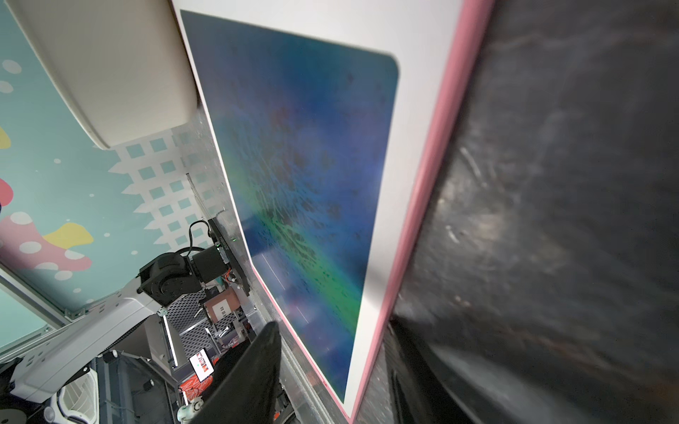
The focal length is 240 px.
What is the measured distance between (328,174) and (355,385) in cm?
13.5

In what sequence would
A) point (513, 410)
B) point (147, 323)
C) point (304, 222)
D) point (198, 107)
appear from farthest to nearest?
point (147, 323) → point (198, 107) → point (304, 222) → point (513, 410)

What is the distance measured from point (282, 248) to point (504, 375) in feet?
0.422

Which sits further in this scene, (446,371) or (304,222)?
(304,222)

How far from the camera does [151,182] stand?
0.647 meters

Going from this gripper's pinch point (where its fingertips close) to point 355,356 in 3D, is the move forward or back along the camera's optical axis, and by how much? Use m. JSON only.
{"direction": "forward", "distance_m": 0.036}

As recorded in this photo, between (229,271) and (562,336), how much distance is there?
540mm

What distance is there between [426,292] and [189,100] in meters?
0.221

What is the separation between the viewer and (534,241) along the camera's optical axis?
0.147 ft

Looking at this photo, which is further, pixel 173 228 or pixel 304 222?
pixel 173 228

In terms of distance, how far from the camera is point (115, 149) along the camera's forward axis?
56.9cm

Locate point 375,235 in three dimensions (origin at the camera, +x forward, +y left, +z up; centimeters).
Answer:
(7.6, -1.3, -0.9)

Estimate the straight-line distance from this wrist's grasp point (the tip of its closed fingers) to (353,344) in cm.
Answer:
3.8

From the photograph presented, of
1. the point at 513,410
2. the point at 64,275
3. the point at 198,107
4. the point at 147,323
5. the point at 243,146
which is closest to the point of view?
the point at 513,410

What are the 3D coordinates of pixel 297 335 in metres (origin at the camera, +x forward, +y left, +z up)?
(0.238, 0.036, -0.121)

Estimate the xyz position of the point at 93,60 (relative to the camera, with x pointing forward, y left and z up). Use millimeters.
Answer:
(145, 147, 83)

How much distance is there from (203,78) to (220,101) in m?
0.026

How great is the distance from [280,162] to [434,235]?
72mm

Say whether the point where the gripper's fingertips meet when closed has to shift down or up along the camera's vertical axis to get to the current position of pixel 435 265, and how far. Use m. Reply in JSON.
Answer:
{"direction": "up", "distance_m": 0.035}

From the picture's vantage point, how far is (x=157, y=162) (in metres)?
0.637

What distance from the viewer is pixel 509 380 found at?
61 mm

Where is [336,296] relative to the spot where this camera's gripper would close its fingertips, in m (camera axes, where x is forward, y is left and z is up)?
(0.026, 0.000, 0.008)

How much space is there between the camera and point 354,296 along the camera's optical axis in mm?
105

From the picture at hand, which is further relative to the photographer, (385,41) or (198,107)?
(198,107)

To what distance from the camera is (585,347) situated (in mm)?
45

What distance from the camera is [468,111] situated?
0.045 metres

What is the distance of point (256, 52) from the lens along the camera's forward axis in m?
0.085
